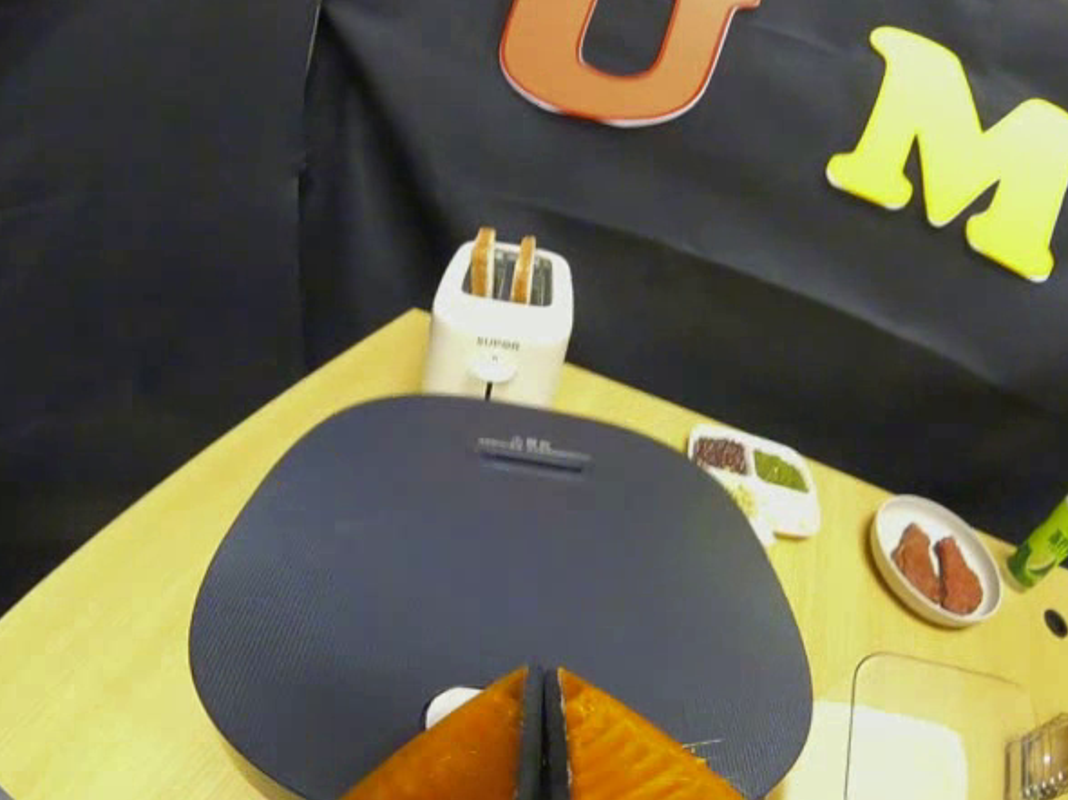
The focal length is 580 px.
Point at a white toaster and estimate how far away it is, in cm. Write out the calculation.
Position in the image: (498, 314)
Endpoints: (433, 307), (571, 327)
Span in pixels = √((571 − 433)² + (327 − 307)²) = 139 px
Real span ≈ 10.8 cm
Distance = focal length × real span ÷ span in pixels = 580 × 10.8 ÷ 139 = 45.1 cm
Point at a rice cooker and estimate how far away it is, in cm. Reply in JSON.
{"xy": [493, 581], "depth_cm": 21.6}
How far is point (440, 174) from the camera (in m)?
0.66
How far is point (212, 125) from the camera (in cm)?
50.4
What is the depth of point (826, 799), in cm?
27.6
